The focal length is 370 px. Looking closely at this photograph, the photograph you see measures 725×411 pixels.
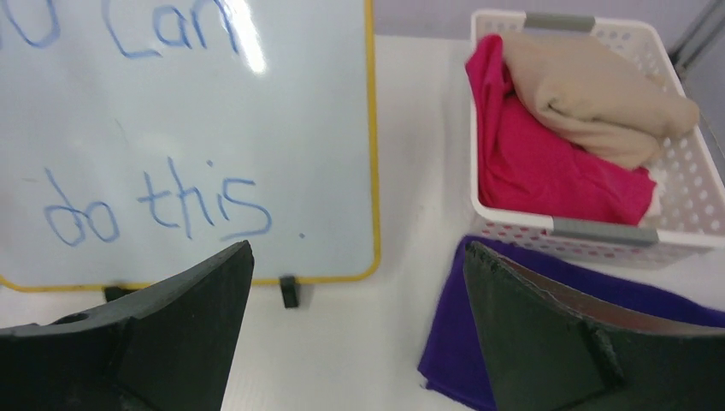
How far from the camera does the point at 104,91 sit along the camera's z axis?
0.26 metres

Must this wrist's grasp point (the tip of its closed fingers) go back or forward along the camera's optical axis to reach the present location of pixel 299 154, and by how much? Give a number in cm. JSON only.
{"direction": "forward", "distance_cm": 13.2}

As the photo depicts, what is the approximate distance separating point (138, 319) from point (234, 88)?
0.22 metres

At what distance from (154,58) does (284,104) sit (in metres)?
0.09

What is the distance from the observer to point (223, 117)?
271 millimetres

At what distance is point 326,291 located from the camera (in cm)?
35.1

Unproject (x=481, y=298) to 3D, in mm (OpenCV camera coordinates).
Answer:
(42, 31, 127)

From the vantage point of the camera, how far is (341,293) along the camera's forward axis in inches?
13.77

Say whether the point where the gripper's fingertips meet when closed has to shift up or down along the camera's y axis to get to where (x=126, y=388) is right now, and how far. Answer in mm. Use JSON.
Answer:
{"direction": "down", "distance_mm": 18}

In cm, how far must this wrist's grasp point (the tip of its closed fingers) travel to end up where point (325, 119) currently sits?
14.7

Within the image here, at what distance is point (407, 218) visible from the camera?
390 millimetres

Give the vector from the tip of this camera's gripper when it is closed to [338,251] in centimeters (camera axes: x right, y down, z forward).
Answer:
(-1.8, 2.1, 16.6)

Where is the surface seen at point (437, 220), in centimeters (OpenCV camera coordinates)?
(8.0, 1.4, 38.8)

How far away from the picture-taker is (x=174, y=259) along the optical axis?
320 millimetres

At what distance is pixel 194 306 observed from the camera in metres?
0.10

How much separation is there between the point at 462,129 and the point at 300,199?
9.88 inches

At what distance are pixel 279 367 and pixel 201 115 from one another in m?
0.22

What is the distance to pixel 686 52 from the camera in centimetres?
53.3

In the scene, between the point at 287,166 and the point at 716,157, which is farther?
the point at 716,157

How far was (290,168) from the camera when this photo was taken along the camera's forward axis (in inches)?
11.26

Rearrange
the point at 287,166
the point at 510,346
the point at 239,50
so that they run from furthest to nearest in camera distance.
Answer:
the point at 287,166 → the point at 239,50 → the point at 510,346

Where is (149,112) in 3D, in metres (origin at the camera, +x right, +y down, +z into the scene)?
(-0.155, -0.069, 0.270)

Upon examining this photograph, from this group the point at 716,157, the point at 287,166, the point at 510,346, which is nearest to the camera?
the point at 510,346

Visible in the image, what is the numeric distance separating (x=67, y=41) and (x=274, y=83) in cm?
14.3

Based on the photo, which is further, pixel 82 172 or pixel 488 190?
pixel 488 190

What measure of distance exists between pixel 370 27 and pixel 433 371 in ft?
0.88
